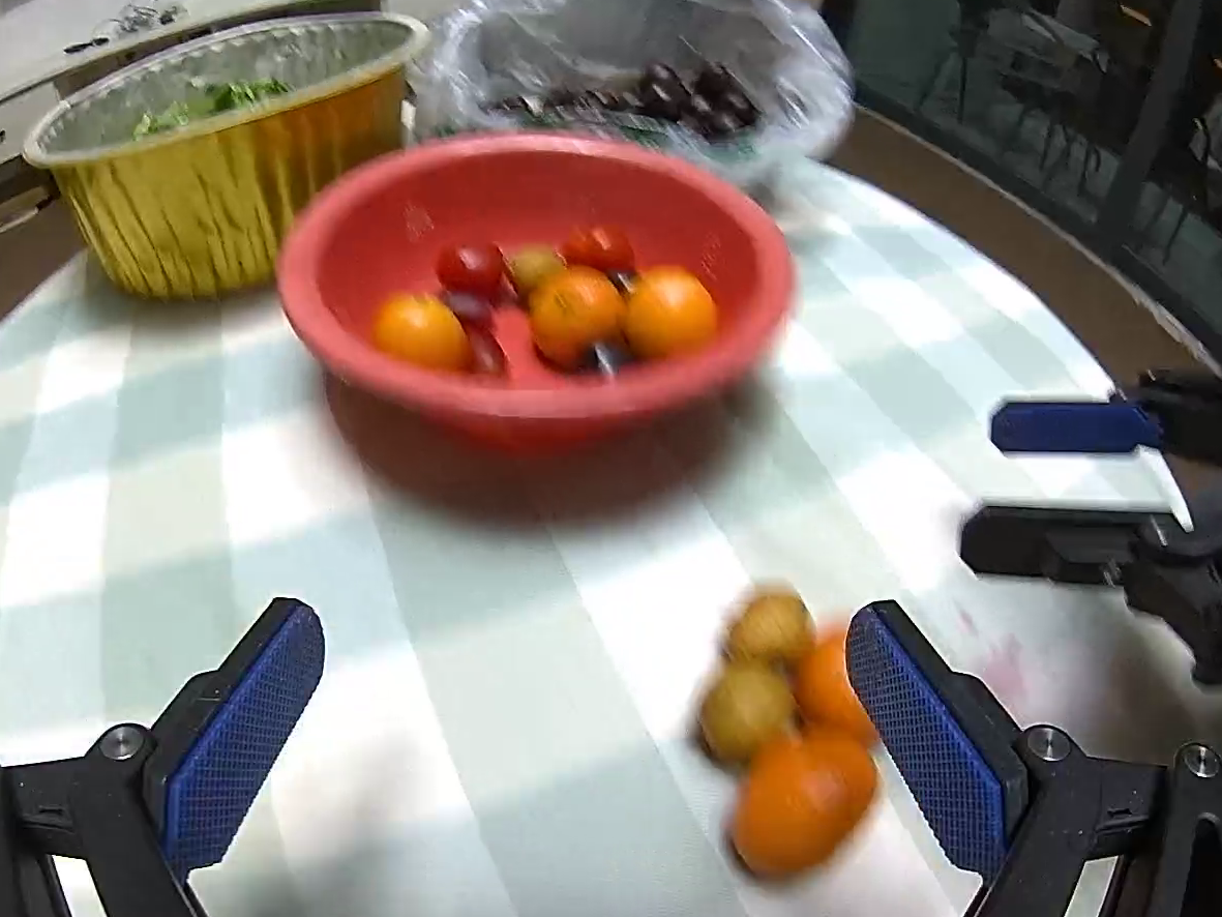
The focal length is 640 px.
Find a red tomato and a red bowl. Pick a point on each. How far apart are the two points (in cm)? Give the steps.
Red tomato: at (604, 248), depth ~ 28.2 cm
Red bowl: at (369, 239), depth ~ 25.8 cm
Offset across the image ~ 10.2 cm
Depth offset = 28.2 - 25.8 = 2.4 cm
Total distance = sqrt(offset across the image**2 + depth offset**2) = sqrt(10.2**2 + 2.4**2) = 10.5 cm
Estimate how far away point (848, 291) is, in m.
0.33
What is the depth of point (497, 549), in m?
0.20
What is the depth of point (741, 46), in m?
0.36
